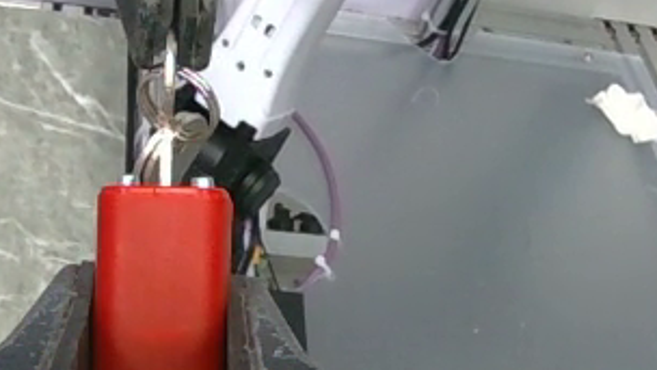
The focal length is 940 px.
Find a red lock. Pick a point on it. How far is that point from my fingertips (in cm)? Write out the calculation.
Where the fingertips would meet: at (173, 293), depth ≈ 14.9 cm
Red lock: at (165, 221), depth ≈ 12.3 cm
Ahead = object depth − fingertip depth = 12.3 − 14.9 = -2.6 cm
Right of the fingertips ≈ 0.0 cm
Down from the fingertips ≈ -1.2 cm
Total distance = √(ahead² + right² + down²) = √((-2.6)² + 0.0² + (-1.2)²) = 2.9 cm
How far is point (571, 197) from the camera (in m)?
0.843
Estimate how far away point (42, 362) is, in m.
0.102
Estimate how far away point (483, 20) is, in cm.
98.1
